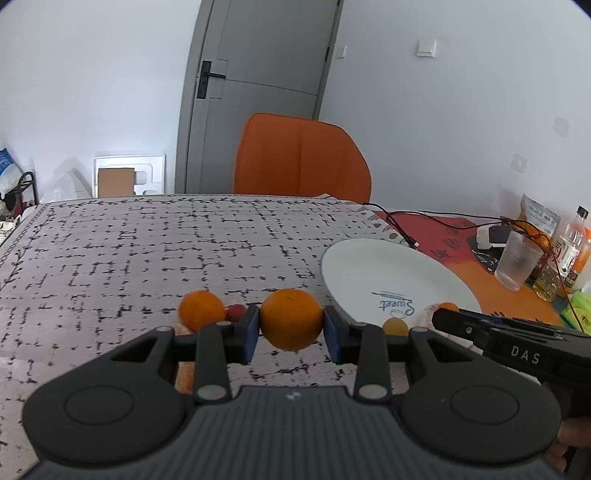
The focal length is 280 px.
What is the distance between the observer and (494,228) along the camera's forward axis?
550mm

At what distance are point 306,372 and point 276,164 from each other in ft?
2.129

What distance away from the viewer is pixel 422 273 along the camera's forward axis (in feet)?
1.154

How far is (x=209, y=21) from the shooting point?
1125 mm

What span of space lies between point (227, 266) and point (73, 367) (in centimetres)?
20.6

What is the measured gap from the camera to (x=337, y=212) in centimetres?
52.7

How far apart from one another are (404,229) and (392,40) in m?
1.112

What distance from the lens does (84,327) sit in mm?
186

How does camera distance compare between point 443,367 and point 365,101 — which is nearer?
point 443,367

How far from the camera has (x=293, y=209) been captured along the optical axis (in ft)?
1.685

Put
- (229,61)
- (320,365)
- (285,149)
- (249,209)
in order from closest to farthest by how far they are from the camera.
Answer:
1. (320,365)
2. (249,209)
3. (285,149)
4. (229,61)

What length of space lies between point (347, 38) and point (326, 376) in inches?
71.52

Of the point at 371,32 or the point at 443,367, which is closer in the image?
the point at 443,367

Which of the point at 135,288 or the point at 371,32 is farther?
the point at 371,32

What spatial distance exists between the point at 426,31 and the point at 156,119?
1.490m

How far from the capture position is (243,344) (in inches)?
3.82

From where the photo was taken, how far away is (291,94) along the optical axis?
1.571m

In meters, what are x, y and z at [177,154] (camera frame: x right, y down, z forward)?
(-0.703, -0.555, 1.494)

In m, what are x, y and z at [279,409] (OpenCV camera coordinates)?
(-0.003, 0.036, 0.054)

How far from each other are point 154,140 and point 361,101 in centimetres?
120.8

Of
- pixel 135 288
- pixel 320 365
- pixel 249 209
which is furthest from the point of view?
pixel 249 209

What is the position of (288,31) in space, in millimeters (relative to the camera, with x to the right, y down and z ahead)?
(-32, -1340, 1323)

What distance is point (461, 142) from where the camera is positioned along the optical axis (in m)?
0.813
